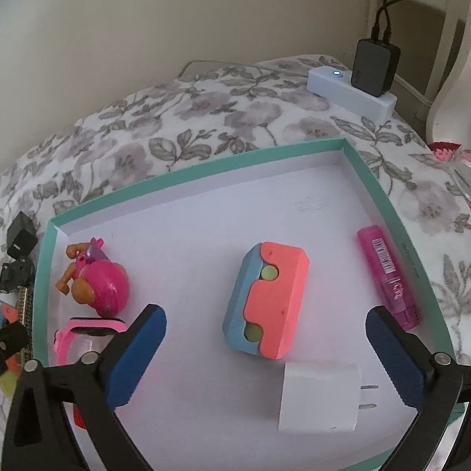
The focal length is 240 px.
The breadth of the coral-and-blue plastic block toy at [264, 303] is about 4.2 cm.
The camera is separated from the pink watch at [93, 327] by 12.7 cm.
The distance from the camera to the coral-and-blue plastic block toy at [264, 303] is 13.8 cm.
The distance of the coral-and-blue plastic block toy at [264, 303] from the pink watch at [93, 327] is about 11.9 cm.
